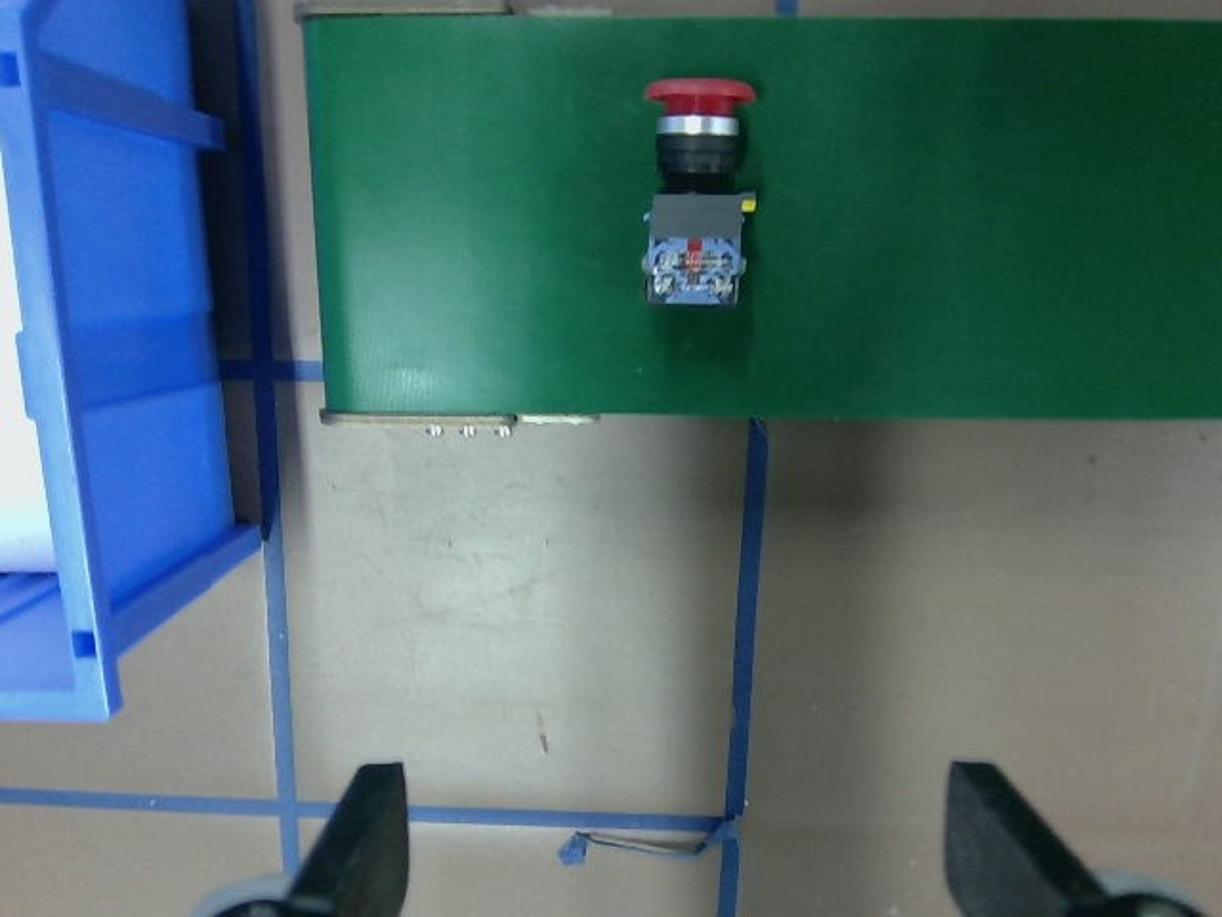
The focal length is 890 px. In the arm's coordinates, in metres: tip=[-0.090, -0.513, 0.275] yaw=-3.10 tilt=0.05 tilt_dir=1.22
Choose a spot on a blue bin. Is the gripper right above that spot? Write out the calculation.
Blue bin: at (104, 134)
Going straight down, the gripper lands at: (656, 487)
Gap right in the picture ≈ -0.203 m
Gap up in the picture ≈ 0.154 m
Picture right, in the arm's axes = (cos(yaw), sin(yaw)) = (cos(-3.10), sin(-3.10)) = (-0.999, -0.042)
Picture up, in the arm's axes = (-sin(yaw), cos(yaw)) = (0.042, -0.999)
Move = gap right * picture right + gap up * picture up = -0.203 * (-0.999, -0.042) + 0.154 * (0.042, -0.999) = (0.209, -0.145) m
Goal = tip + move = (-0.090, -0.513) + (0.209, -0.145) = (0.119, -0.658) m
Length of the move = sqrt(0.209^2 + (-0.145)^2) = 0.254 m
Lined up (within 0.02 m)? 0.254 >= 0.02, so no
